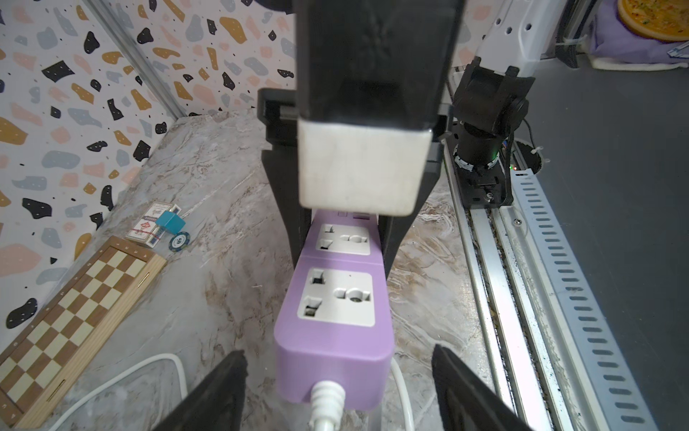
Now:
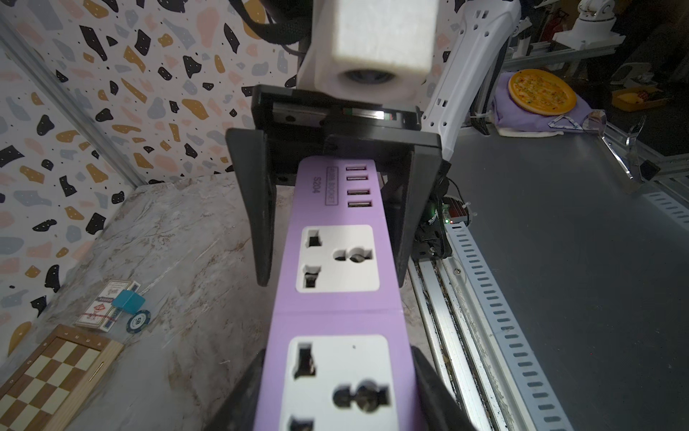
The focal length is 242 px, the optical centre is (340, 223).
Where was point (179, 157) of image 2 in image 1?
[218, 89]
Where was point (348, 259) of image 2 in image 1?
moved
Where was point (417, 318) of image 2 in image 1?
[462, 267]
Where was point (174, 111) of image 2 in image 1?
[212, 32]
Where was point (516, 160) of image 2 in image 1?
[612, 99]
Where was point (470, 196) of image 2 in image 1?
[544, 140]
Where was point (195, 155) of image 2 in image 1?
[233, 87]
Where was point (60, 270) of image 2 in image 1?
[113, 191]
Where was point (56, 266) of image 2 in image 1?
[109, 187]
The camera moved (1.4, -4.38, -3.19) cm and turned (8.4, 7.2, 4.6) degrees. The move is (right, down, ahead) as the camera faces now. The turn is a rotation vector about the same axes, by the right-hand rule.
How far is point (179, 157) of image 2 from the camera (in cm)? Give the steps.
Match in image 1: (218, 89)
Lens distortion: small, but non-square pixels can throw off triangulation
Depth ≈ 71.4 cm
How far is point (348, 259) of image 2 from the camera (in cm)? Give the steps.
Match in image 1: it moved, so can't triangulate
Depth ≈ 10.5 cm
